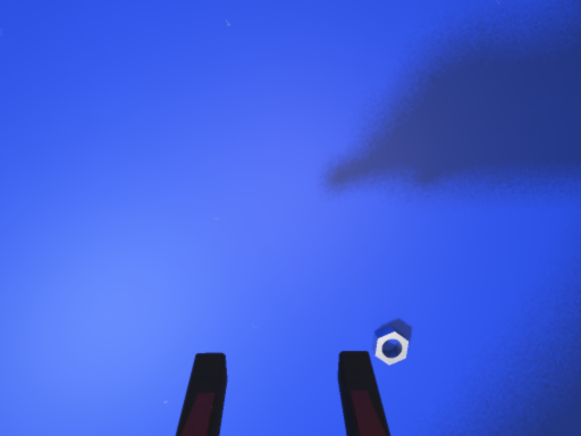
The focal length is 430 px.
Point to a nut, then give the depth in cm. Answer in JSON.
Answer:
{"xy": [394, 352], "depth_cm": 22.4}

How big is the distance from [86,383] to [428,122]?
219 mm

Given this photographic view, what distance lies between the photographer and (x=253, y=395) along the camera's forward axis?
0.752 ft

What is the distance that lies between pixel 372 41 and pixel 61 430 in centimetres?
25.5

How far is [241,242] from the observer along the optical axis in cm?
21.4

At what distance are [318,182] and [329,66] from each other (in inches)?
2.15

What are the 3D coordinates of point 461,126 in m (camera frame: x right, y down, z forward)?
(0.083, -0.045, 0.208)

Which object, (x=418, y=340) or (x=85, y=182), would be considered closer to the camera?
(x=85, y=182)

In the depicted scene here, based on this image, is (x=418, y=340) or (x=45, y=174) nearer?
(x=45, y=174)

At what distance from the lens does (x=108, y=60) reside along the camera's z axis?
197 millimetres

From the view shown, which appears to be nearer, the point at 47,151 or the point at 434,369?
the point at 47,151

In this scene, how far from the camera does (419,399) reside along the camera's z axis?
233 mm

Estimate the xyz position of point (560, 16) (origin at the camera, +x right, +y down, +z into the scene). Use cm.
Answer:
(12.7, -9.5, 20.1)

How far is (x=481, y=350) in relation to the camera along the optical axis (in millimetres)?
230

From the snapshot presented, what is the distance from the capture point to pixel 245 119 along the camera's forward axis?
204mm

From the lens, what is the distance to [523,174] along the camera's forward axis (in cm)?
21.4

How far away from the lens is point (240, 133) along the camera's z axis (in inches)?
8.06

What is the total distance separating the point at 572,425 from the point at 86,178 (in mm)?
292
